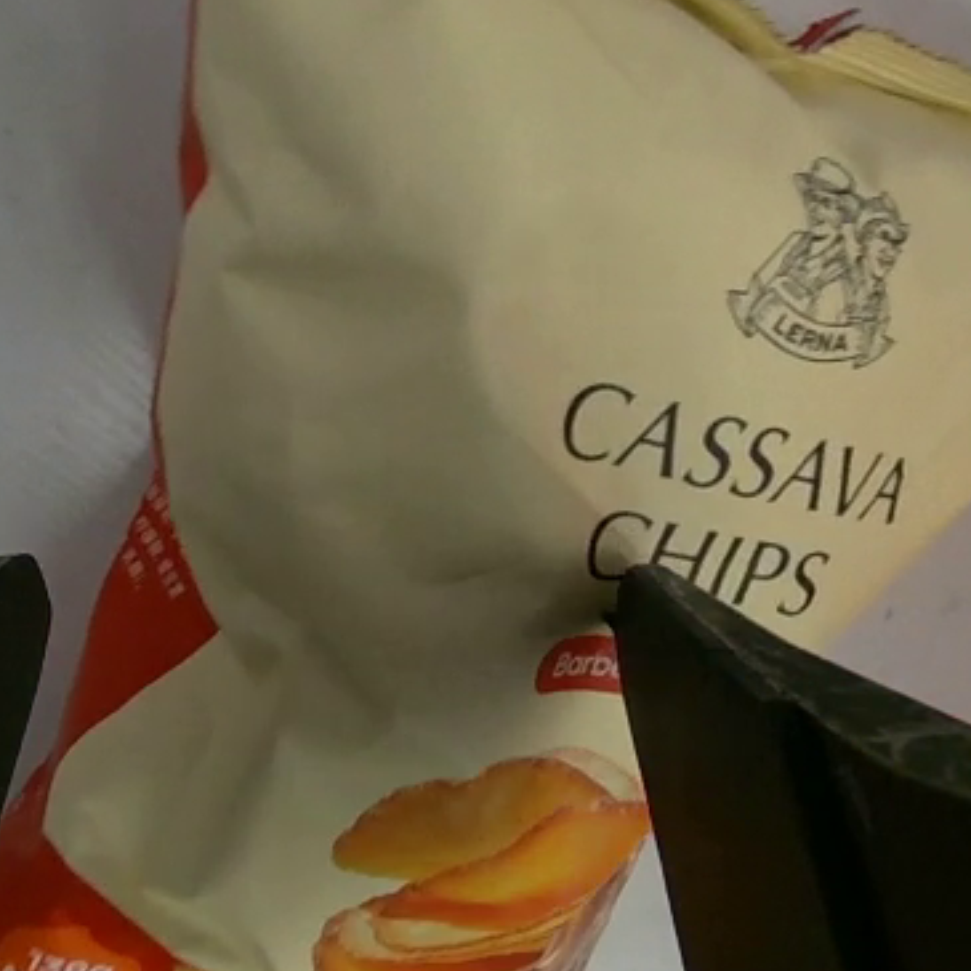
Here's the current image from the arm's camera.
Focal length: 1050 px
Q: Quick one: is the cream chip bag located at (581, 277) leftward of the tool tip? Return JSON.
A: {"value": false}
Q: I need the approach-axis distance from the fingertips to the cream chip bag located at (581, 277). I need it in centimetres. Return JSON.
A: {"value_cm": 1.8}
